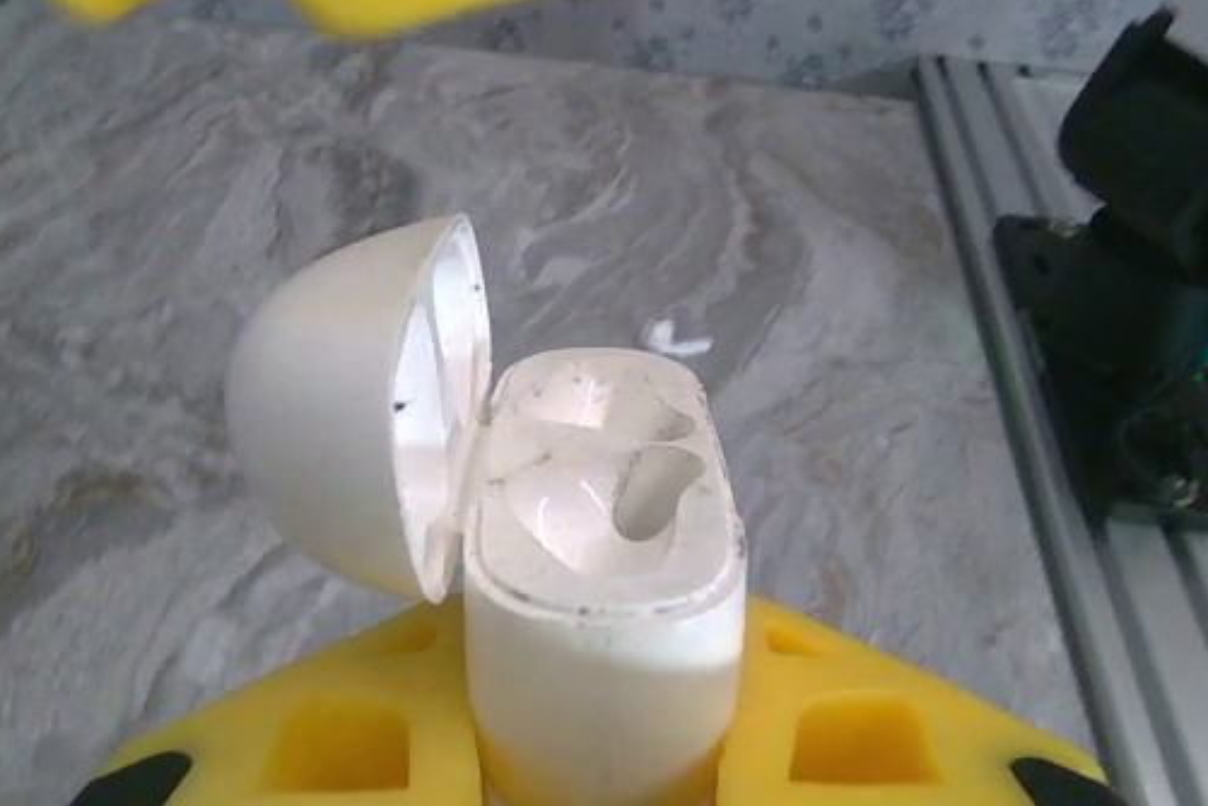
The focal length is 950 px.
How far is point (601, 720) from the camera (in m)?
0.061
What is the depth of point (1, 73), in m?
0.587
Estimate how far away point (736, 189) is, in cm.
53.5
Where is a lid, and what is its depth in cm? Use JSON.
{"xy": [358, 421], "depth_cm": 6.0}
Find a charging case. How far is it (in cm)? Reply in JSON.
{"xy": [604, 597], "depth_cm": 6.0}
